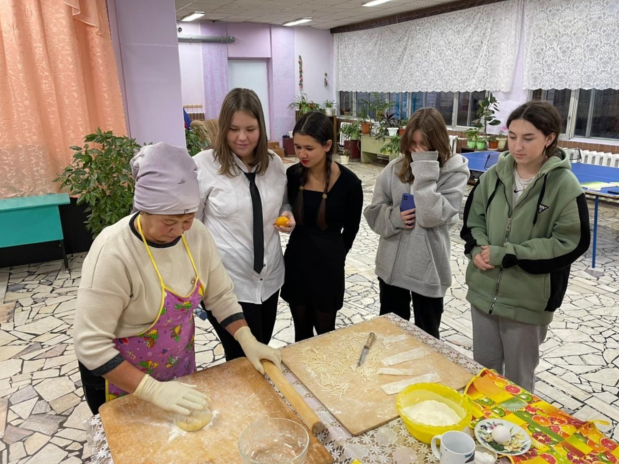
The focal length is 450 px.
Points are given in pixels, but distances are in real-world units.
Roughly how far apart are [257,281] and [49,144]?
3350 mm

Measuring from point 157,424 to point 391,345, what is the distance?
2.49 feet

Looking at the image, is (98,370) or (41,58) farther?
(41,58)

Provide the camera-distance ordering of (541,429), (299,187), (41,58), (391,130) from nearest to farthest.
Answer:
(541,429), (299,187), (41,58), (391,130)

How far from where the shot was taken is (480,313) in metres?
1.90

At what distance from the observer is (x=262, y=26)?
10.3m

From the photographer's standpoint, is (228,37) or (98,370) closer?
(98,370)

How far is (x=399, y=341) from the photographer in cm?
151

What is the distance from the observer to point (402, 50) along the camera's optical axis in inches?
356

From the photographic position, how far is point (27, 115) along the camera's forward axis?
13.0ft

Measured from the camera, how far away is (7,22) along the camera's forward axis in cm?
370

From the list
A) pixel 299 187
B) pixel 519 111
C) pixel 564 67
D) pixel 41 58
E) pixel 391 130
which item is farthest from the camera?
pixel 391 130

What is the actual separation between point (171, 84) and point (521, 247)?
11.4 feet

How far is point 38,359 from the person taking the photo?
9.32 ft

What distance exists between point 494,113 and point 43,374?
7257 millimetres

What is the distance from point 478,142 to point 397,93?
11.3 ft

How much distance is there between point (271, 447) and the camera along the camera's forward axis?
108 centimetres

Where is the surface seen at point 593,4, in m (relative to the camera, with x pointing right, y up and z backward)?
(3.67, 2.94, -5.80)

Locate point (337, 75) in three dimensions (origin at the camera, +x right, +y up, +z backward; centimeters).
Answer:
(70, 391, -1122)

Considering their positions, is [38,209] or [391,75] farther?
[391,75]

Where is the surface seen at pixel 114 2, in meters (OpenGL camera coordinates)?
(-1.65, 1.94, -3.79)

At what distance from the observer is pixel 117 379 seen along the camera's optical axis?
118 cm

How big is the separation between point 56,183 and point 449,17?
22.8ft
